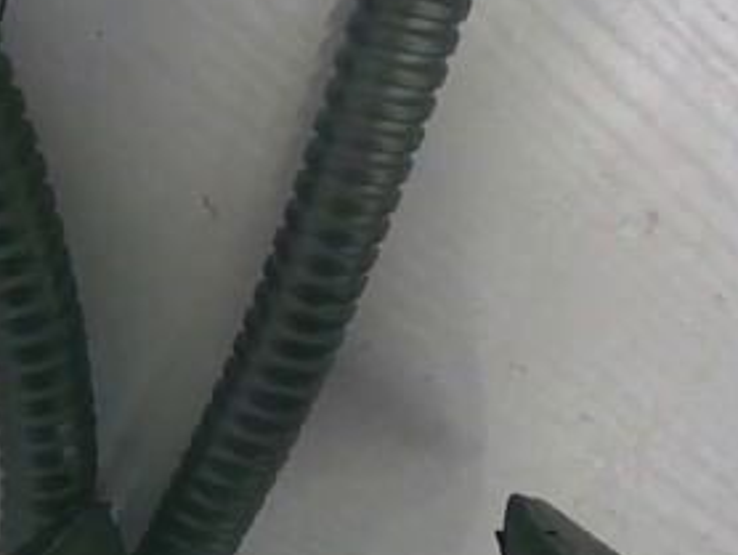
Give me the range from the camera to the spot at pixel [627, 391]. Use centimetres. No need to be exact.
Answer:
roughly 16 cm
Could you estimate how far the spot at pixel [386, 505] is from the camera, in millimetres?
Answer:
roughly 166 mm
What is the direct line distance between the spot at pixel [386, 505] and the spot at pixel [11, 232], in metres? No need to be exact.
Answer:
roughly 0.07 m
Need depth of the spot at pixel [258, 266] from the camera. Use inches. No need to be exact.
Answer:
roughly 6 in
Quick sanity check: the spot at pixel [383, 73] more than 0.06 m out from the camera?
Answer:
yep
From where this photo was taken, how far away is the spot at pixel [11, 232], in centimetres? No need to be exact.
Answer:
roughly 13 cm
